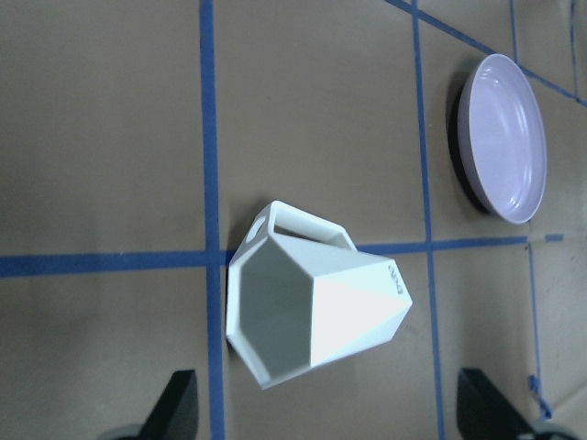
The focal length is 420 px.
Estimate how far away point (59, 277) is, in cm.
20.9
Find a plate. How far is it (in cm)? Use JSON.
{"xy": [502, 139], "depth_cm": 52.6}
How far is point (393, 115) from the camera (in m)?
0.395
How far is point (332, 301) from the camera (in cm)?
22.2
